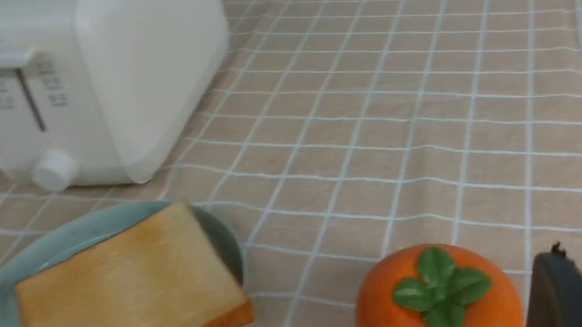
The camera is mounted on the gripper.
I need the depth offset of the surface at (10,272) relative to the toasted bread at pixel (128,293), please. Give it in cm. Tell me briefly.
Around 6.0 centimetres deeper.
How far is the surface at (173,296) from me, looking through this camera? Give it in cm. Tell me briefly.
About 36.4 centimetres.
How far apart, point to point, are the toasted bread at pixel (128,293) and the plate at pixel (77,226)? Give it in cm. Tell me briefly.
~10.7 centimetres
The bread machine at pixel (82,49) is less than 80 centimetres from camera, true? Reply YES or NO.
YES
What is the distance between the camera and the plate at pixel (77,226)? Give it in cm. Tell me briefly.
Depth: 45.7 centimetres.
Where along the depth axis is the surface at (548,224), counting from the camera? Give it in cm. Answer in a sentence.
It's roughly 39.5 centimetres from the lens.
